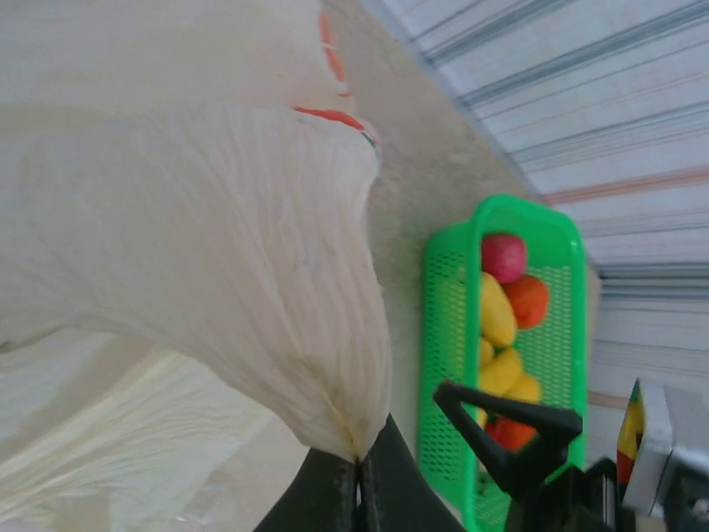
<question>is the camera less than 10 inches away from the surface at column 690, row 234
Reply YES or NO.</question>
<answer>NO</answer>
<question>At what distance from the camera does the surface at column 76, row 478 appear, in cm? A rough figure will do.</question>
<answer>29</answer>
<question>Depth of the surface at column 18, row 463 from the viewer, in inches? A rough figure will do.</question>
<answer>11</answer>
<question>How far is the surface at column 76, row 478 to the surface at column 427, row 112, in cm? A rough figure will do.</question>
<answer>50</answer>
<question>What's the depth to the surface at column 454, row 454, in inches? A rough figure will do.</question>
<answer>18</answer>
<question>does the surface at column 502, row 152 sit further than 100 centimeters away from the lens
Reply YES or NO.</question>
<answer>NO</answer>
